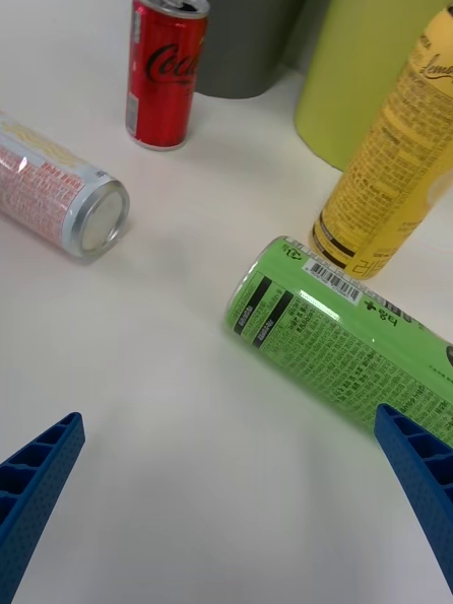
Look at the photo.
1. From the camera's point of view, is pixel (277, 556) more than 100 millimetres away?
yes
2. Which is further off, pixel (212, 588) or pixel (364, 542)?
pixel (364, 542)
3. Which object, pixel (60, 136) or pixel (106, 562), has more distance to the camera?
pixel (60, 136)
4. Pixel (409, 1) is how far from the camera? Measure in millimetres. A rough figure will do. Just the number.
276
